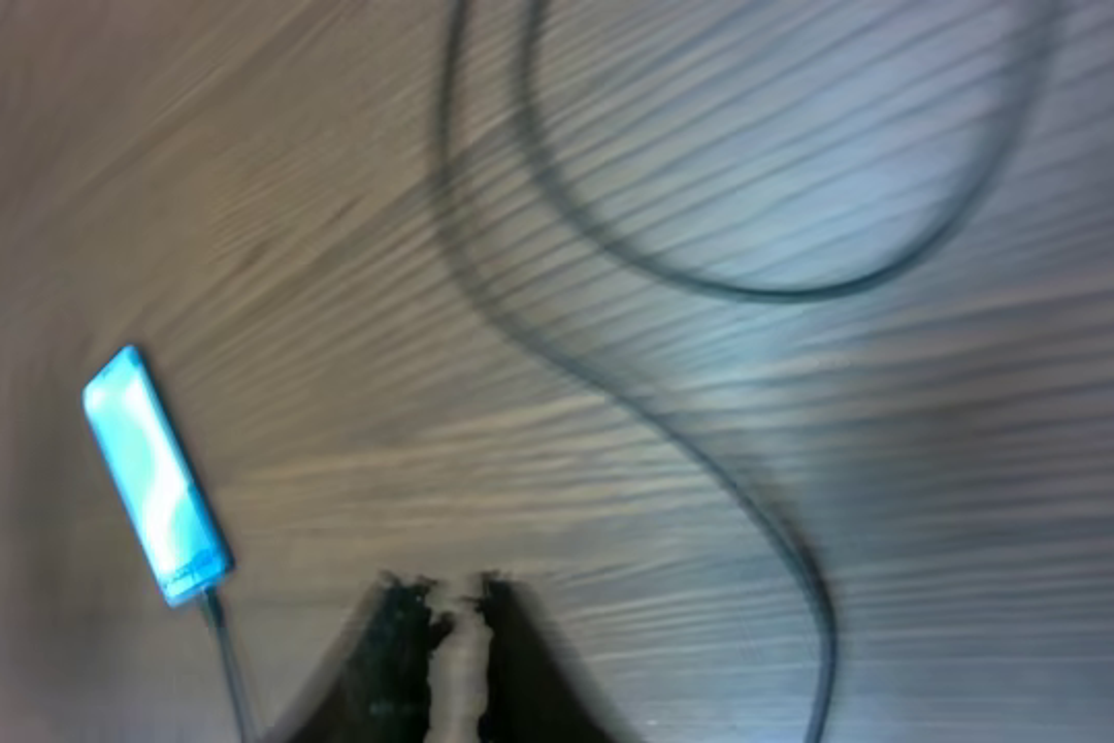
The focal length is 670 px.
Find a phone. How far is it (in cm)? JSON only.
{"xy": [168, 508], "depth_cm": 42.4}
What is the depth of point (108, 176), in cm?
42.5
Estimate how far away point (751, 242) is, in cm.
23.8
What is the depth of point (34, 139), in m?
0.46
